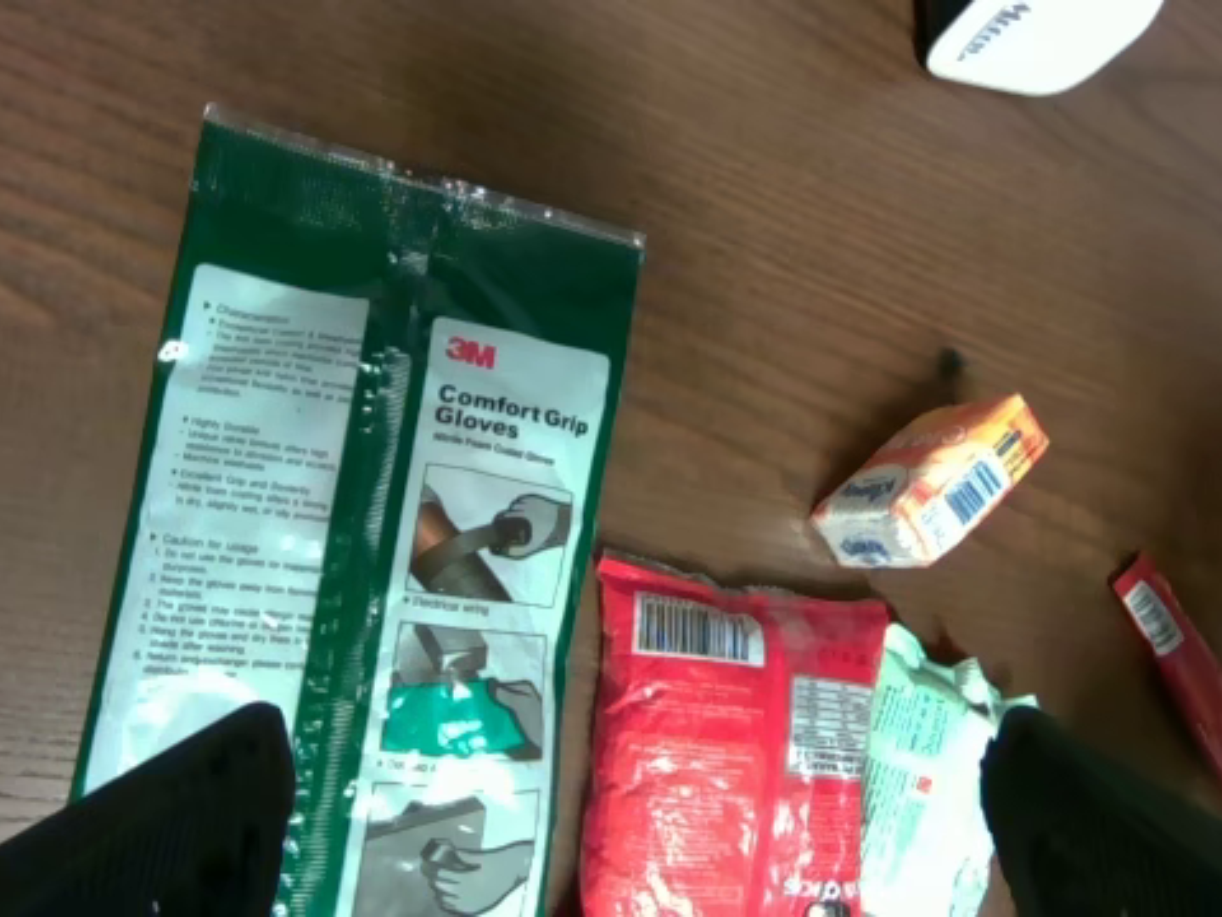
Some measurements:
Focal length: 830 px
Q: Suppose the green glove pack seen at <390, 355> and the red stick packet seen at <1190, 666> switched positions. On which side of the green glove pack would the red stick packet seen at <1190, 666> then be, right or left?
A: left
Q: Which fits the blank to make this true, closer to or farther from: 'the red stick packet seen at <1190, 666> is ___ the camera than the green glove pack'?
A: farther from
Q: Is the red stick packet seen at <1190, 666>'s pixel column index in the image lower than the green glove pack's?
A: no
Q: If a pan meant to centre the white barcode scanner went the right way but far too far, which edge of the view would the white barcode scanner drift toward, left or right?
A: left
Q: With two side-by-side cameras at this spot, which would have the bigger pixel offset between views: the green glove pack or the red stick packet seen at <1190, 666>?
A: the green glove pack
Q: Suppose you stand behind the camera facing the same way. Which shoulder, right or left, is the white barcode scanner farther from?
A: left
